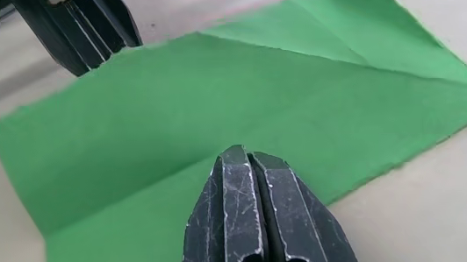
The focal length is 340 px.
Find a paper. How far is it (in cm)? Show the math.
Location: (327, 81)
Opposite edges: (40, 229), (418, 23)
Span in the image = sqrt((418 - 40)**2 + (229 - 23)**2) = 430 px
Actual span ~ 16.2 cm
Distance from the camera = focal length * actual span / span in the image = 340 * 16.2 / 430 = 12.8 cm
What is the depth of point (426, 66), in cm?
12.1
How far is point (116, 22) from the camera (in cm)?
12.9
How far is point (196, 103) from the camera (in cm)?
12.3
